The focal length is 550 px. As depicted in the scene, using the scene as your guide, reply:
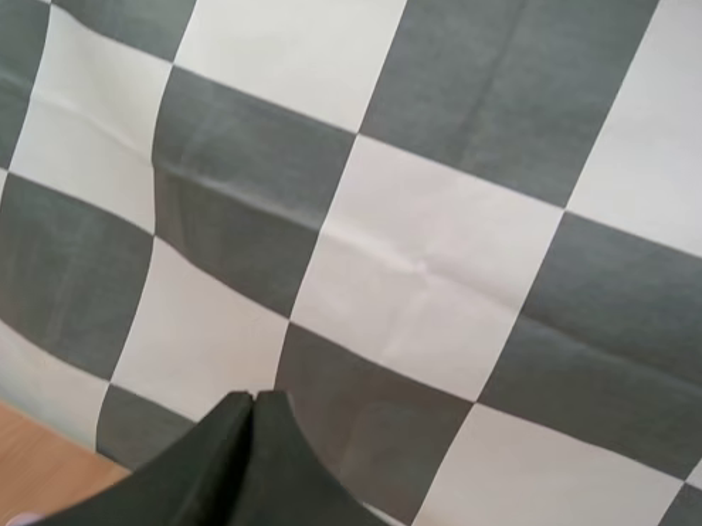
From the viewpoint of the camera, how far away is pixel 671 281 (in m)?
0.368

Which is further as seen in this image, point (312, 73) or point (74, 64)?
point (74, 64)

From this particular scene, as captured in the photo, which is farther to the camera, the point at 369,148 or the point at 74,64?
the point at 74,64

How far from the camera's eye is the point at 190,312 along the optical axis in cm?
48.7

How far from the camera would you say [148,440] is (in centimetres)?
52.7

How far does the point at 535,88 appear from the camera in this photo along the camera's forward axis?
0.378 meters

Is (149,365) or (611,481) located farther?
(149,365)

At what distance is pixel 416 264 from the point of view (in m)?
0.410

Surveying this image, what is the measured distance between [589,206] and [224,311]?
29.7 centimetres

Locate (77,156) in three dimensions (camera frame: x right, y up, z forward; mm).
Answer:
(-249, 97, 485)

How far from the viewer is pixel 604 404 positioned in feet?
1.310

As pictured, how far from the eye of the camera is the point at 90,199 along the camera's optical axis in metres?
0.493

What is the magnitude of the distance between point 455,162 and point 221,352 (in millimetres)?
259

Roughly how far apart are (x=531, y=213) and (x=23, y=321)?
0.488 metres

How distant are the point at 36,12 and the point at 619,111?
47.7cm

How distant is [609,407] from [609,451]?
0.037 meters

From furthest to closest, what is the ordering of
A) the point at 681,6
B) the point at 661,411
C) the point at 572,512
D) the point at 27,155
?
the point at 27,155
the point at 572,512
the point at 661,411
the point at 681,6

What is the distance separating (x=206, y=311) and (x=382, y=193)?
0.628 feet

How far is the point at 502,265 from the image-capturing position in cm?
39.5

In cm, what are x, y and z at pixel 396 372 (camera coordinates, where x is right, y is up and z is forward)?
(3.5, -8.6, 43.5)

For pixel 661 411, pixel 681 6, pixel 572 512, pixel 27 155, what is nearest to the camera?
pixel 681 6

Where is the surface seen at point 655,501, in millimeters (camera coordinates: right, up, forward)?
(223, -175, 411)

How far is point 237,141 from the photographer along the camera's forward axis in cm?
42.7
